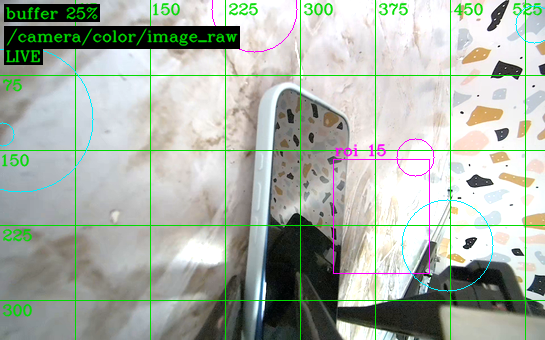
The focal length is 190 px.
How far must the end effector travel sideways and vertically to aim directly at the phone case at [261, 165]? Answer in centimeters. left by 0.3 centimeters, then up by 5.3 centimeters
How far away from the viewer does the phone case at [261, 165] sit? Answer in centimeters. 8.8 centimeters
